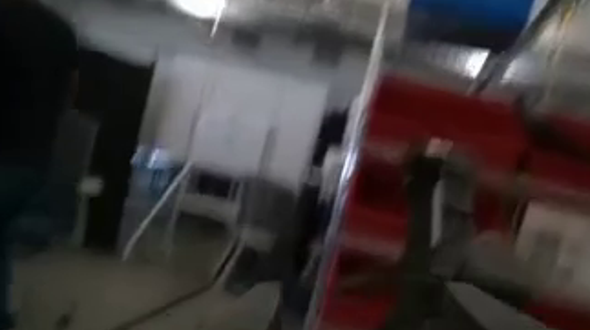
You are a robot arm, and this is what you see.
Give the depth of the spot at [209, 267] relative to the camera. Give it in feet.
Answer:
13.9
Need depth of the spot at [267, 104] from the camera. Give it in feet.
Answer:
14.2
Depth reading at the spot at [561, 59]? Give it in feet.
Answer:
11.4
Is the spot at [174, 272] out past 9 ft from the camera? Reply YES or NO.
Answer:
YES
Determine whether the spot at [37, 316] is positioned farther from the camera than the spot at [342, 186]. Reply YES or NO.
Answer:
YES
Measure how far the spot at [209, 267] and the spot at [37, 316] are from each other. Give it in feet.
Answer:
4.9
Estimate depth: the spot at [468, 319]. Give it in feet.
Answer:
0.3
